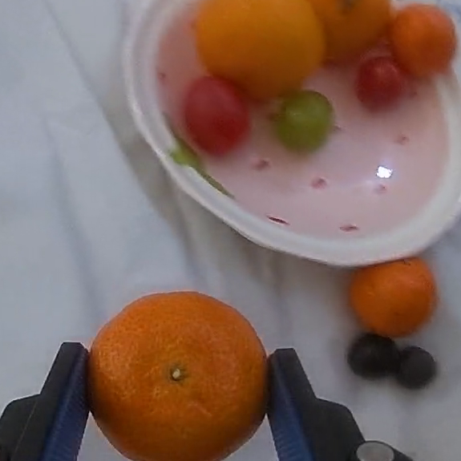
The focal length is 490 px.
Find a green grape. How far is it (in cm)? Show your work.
Location: (304, 119)
Edge pixels: (277, 107), (328, 134)
Apparent size = sqrt((328 - 277)^2 + (134 - 107)^2) = 58 px
True size ≈ 2.9 cm
Depth = focal length * true size / apparent size = 490 * 2.9 / 58 = 24.5 cm
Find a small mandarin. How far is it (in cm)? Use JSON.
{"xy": [424, 39], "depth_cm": 23.0}
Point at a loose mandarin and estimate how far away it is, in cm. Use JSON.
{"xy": [392, 294], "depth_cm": 20.3}
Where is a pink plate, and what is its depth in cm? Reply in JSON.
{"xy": [366, 194], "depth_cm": 24.6}
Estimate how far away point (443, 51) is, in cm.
23.3
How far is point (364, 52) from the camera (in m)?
0.255
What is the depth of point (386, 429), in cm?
20.8
